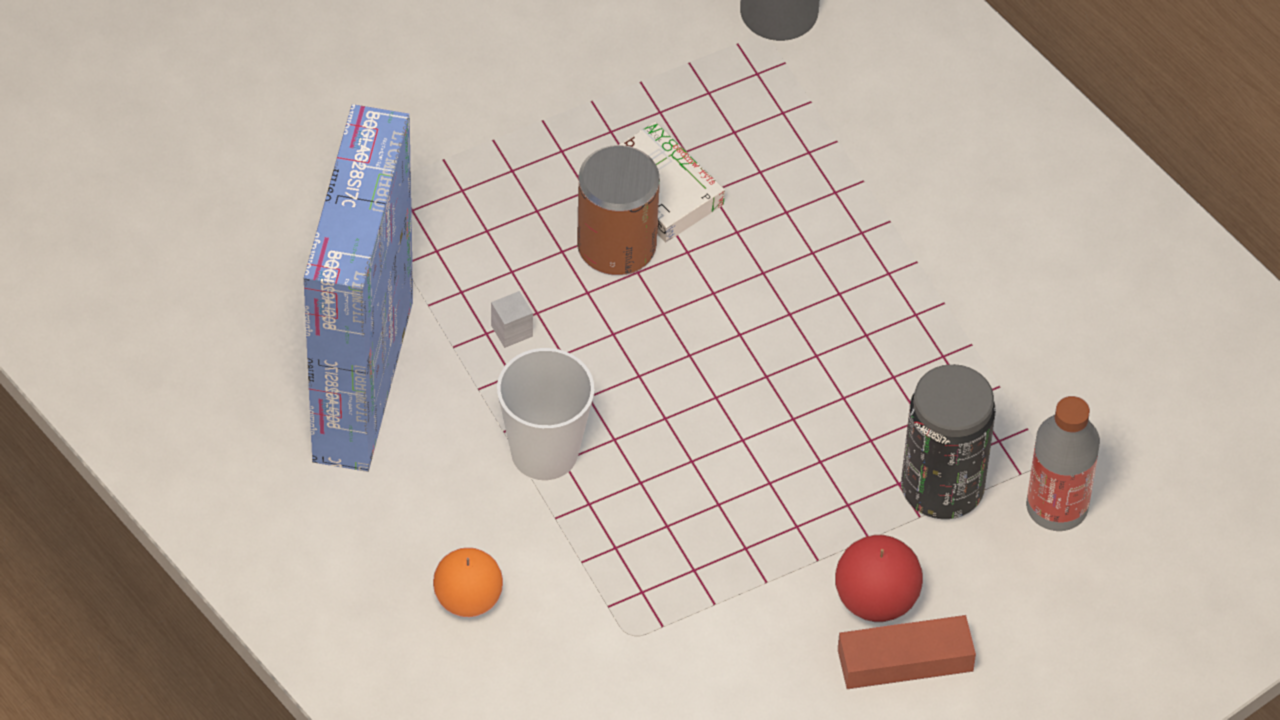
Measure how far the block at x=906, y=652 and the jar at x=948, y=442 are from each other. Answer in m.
distance from the block at x=906, y=652 to the jar at x=948, y=442 is roughly 0.19 metres

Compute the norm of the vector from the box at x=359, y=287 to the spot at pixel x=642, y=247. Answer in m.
The vector from the box at x=359, y=287 to the spot at pixel x=642, y=247 has a length of 0.42 metres.

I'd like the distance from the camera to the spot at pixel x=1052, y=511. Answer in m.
The distance between the camera and the spot at pixel x=1052, y=511 comes out to 4.74 metres.

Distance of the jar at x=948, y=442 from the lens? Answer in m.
The jar at x=948, y=442 sits 4.66 metres from the camera.

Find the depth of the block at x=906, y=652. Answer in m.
Measured from the camera, the block at x=906, y=652 is 4.65 metres away.

